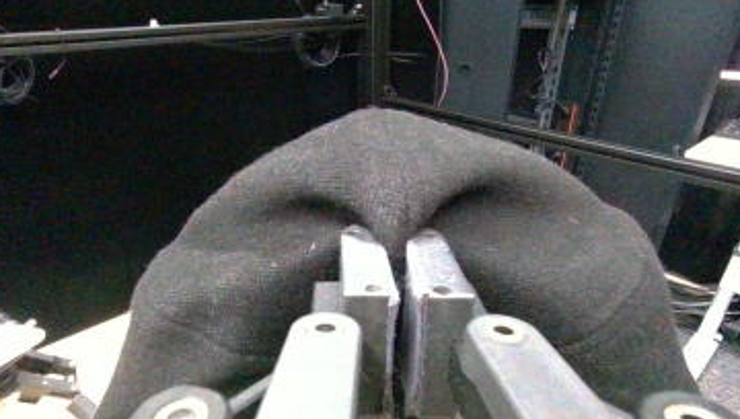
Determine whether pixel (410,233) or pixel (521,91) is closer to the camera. pixel (410,233)
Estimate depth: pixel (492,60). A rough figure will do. 132 cm
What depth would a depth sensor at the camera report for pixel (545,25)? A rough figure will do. 167 cm
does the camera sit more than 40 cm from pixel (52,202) yes
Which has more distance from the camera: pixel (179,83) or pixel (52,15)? pixel (179,83)
